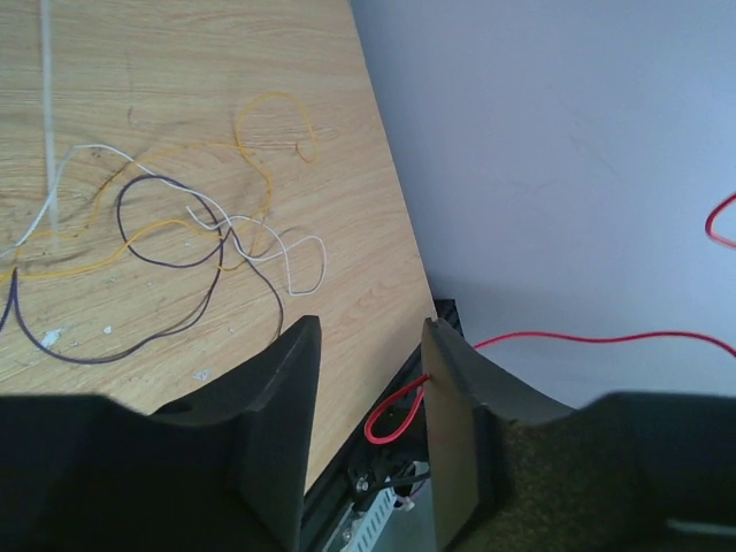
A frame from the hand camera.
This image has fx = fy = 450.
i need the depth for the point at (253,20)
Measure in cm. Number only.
46.3
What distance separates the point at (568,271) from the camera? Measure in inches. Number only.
27.8
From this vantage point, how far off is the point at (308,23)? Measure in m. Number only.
0.544
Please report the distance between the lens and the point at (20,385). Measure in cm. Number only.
25.9
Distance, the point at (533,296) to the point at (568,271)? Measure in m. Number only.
0.072
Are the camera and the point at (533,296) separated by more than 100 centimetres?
no
